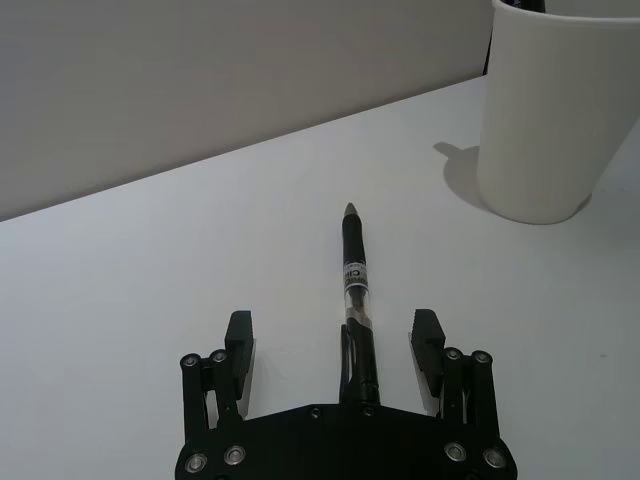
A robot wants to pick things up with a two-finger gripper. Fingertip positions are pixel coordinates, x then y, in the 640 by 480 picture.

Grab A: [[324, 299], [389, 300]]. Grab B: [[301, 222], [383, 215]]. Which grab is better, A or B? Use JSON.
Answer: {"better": "A", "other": "off_balance"}

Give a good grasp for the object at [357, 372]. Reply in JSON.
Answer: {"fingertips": [[322, 285], [388, 283]]}

